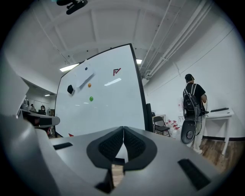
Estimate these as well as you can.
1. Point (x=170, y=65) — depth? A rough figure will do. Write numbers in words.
one thousand nine hundred fifty-seven millimetres
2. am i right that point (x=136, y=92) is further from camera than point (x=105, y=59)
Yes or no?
no
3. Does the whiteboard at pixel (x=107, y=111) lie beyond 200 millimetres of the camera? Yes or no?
yes
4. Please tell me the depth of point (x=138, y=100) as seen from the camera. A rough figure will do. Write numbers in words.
three hundred eight millimetres
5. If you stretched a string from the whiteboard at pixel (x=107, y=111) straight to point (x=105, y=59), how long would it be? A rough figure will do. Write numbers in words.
four hundred fifty-one millimetres
